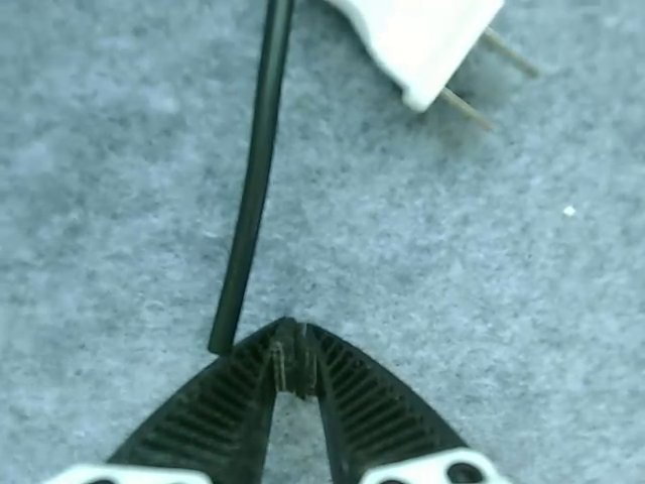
point-to-point distance the surface at <100, 164>–the surface at <508, 70> = 9 cm
the surface at <508, 70> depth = 9 cm
distance from camera to the surface at <299, 306> = 12 cm
which farther the surface at <318, 106> vs the surface at <114, 332> = The surface at <114, 332>
depth reading for the surface at <316, 188> = 10 cm
nearest to cam (the surface at <407, 466>|the surface at <100, 164>) = The surface at <407, 466>
